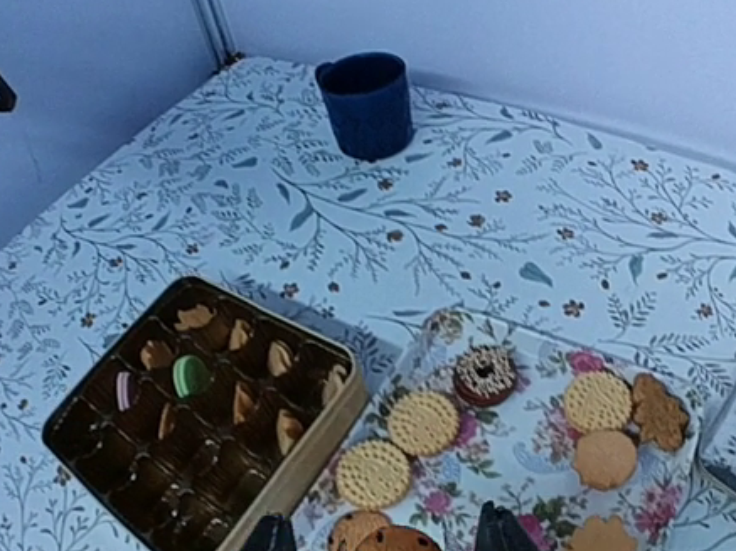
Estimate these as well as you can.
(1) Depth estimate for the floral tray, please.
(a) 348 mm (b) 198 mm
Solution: (a)
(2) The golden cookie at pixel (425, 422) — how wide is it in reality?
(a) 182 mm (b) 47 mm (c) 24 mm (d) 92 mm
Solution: (b)
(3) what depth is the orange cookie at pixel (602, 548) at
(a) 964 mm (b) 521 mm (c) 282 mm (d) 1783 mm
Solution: (c)
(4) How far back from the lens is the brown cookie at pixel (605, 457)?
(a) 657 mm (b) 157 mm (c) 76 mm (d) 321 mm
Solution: (d)
